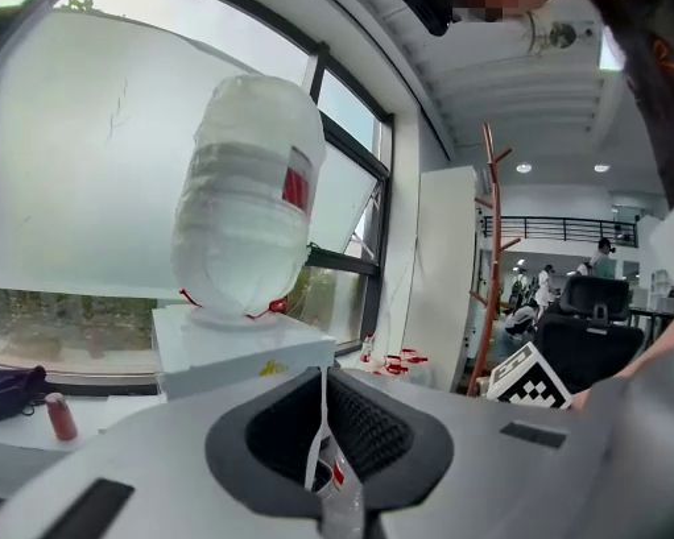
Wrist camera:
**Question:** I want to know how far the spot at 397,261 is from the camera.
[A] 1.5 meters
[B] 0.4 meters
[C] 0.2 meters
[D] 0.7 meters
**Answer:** A

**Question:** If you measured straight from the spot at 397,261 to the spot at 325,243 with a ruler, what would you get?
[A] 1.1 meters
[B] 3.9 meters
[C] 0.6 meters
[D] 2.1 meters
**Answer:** C

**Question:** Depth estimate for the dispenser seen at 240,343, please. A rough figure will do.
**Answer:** 0.3 meters.

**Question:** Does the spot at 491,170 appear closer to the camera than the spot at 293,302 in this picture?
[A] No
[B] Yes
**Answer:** B

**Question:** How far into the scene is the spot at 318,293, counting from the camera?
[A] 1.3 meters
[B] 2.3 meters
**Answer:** A

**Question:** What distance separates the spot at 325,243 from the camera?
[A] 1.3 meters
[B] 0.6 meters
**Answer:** A

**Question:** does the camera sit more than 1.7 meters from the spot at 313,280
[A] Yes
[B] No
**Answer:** B

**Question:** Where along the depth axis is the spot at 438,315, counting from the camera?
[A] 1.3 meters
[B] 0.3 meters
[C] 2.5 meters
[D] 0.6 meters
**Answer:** A

